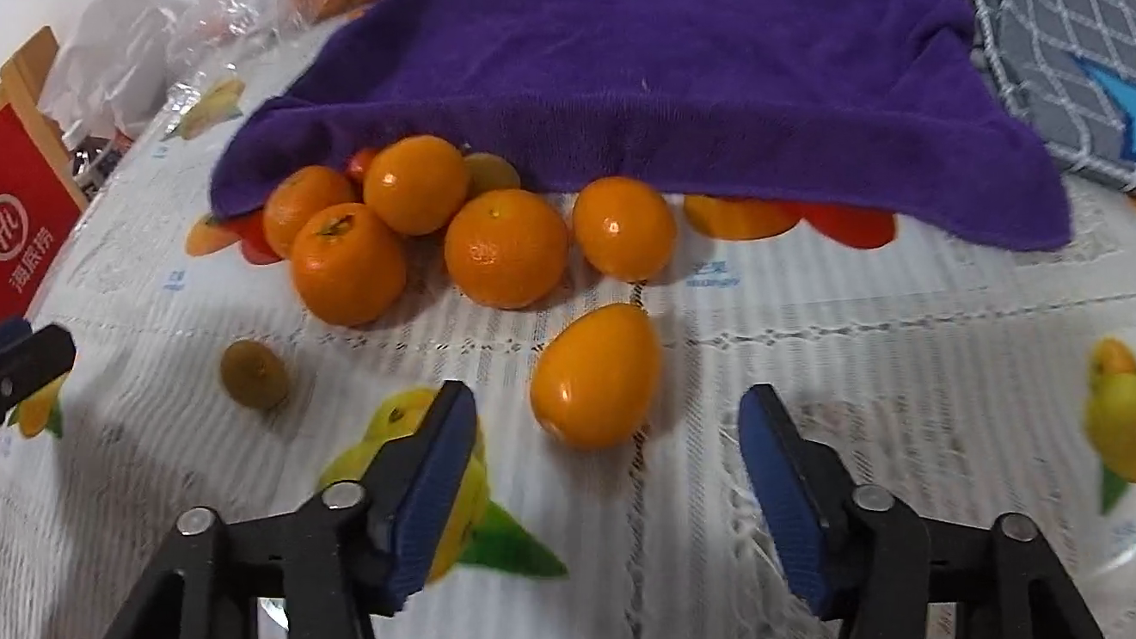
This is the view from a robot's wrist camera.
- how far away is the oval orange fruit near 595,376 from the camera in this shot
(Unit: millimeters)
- 127 millimeters
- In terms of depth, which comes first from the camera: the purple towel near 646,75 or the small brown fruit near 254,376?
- the small brown fruit
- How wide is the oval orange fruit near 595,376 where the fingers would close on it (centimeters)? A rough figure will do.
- 4 centimeters
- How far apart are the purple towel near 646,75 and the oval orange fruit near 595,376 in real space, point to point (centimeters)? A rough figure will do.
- 17 centimeters
